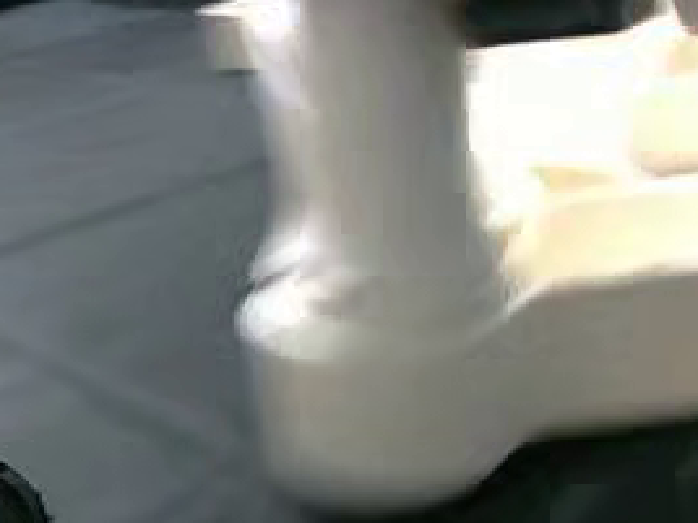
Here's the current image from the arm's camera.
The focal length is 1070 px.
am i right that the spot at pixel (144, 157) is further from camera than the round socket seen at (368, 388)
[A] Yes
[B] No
A
